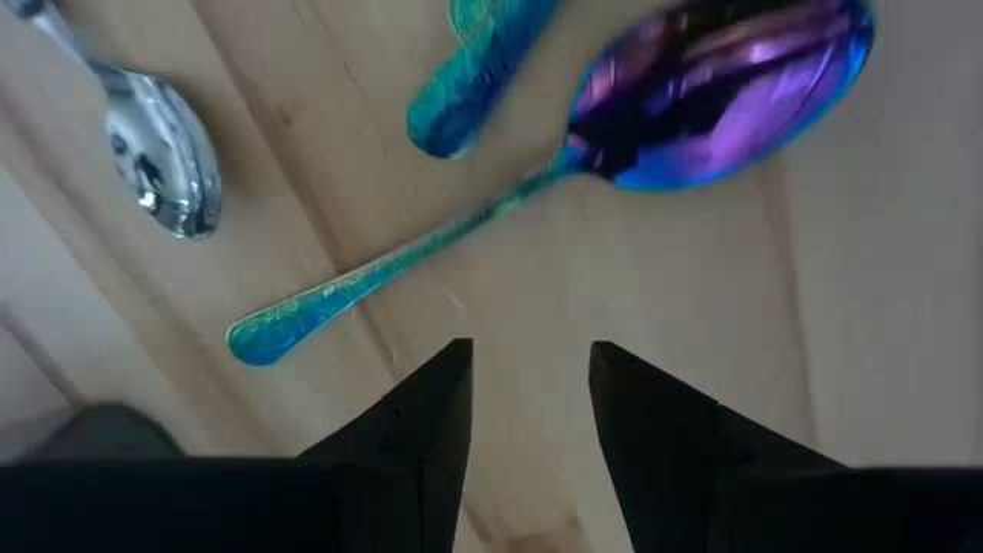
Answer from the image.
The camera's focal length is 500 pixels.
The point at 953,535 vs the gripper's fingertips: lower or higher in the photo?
Lower

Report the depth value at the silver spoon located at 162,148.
139 mm

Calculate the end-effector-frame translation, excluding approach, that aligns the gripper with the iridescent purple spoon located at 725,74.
Right 41 mm, up 61 mm

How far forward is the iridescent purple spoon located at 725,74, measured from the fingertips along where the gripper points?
22 mm

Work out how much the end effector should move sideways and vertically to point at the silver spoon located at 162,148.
Left 104 mm, up 43 mm

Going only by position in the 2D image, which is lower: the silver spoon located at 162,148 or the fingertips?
The fingertips

